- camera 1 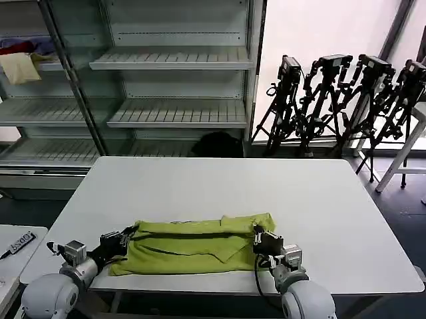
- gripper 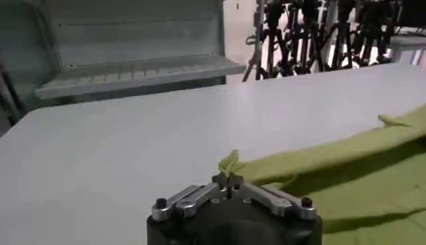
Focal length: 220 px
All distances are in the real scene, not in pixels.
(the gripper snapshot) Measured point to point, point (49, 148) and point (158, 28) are 104.6 centimeters apart.
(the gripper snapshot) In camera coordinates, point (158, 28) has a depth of 121.9 centimeters.
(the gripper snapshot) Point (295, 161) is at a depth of 25.4 centimeters.
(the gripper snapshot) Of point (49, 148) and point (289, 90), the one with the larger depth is point (289, 90).
